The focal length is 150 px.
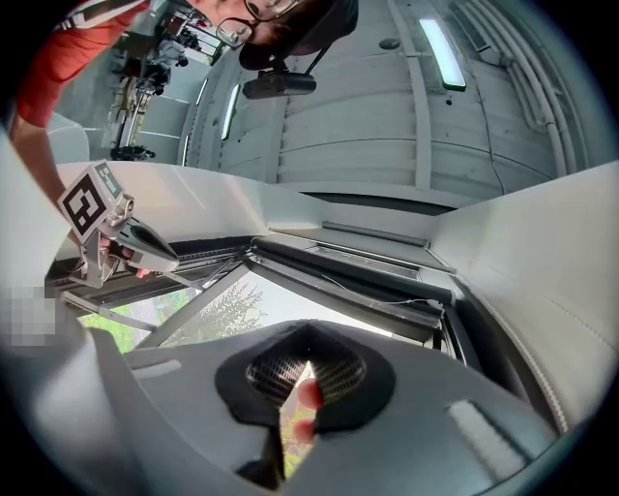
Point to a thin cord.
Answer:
(395, 303)

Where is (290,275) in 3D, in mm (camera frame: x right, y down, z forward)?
(-59, 85, 463)

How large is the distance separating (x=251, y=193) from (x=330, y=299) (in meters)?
0.50

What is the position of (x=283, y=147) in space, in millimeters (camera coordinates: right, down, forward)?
(-337, -1358, 1736)

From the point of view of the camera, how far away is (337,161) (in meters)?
1.38

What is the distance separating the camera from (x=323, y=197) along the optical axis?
52.65 inches

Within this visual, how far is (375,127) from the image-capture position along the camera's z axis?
108.4 cm

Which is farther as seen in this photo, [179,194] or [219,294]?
[219,294]

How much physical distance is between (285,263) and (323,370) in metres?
0.39

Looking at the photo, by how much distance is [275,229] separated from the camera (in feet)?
2.23

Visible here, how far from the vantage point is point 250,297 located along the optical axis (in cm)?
46.8

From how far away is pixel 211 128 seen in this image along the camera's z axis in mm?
2372

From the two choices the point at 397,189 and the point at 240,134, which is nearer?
the point at 397,189

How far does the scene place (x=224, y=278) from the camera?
0.50 m

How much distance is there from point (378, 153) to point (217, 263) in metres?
1.49

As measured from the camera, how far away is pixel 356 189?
1125 mm

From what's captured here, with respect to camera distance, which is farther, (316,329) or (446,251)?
(446,251)

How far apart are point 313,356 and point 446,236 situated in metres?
0.73
